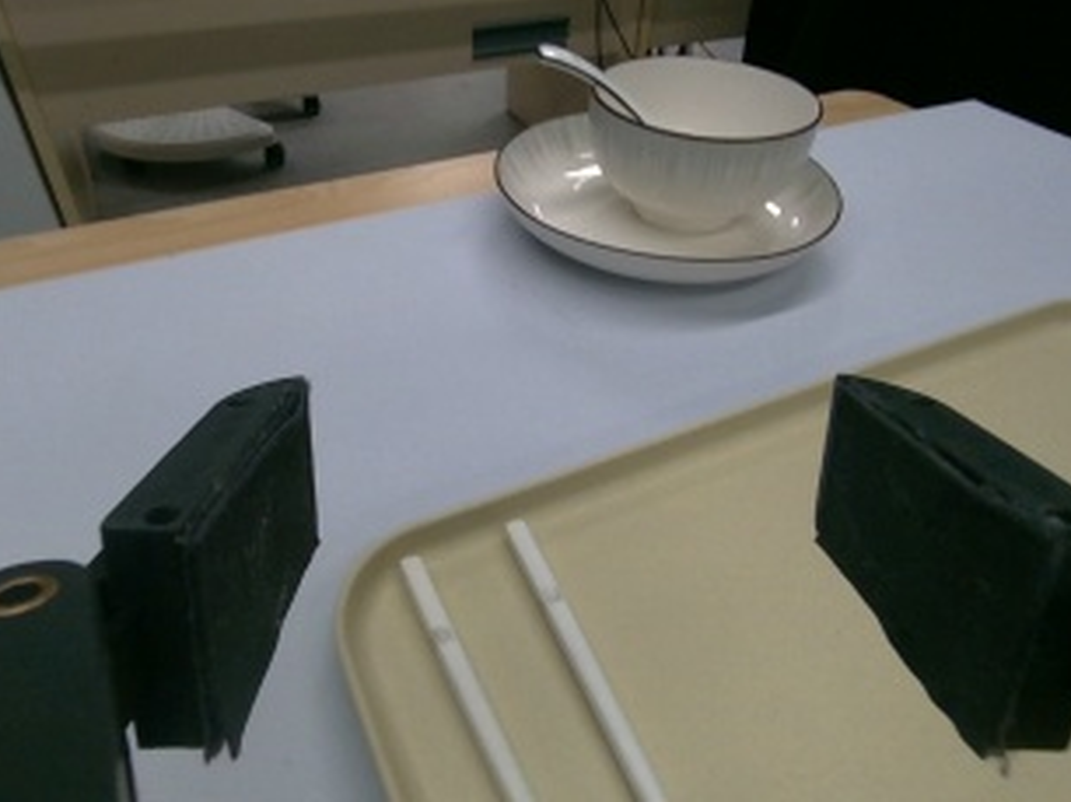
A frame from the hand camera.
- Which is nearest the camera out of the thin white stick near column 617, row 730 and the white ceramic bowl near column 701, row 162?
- the thin white stick
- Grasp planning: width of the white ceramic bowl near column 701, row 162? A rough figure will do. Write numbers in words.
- ten centimetres
